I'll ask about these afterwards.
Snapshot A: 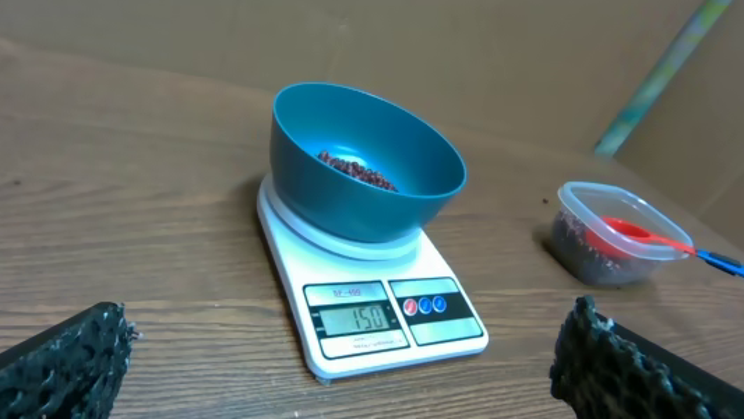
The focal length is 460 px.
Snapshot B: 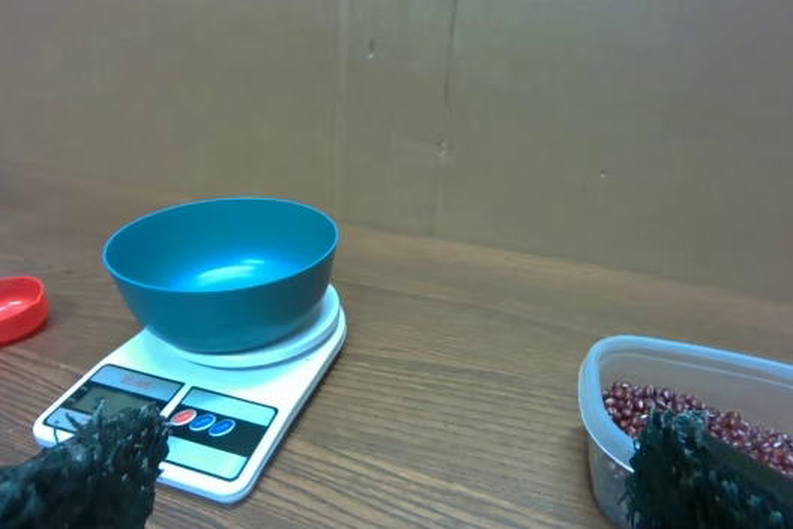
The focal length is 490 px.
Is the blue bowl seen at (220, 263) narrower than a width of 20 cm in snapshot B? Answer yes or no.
Yes

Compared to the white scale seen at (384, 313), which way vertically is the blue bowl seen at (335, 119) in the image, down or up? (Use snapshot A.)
Up

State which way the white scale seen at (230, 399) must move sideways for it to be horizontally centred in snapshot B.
Right

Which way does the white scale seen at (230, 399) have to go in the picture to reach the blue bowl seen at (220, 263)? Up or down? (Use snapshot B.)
Up

